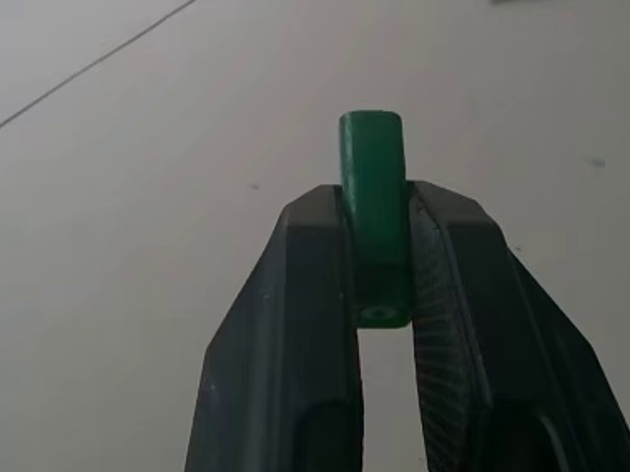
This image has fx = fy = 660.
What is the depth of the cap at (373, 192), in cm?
9.9
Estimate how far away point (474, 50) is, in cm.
25.8
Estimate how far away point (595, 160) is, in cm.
21.8
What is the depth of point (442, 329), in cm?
7.1
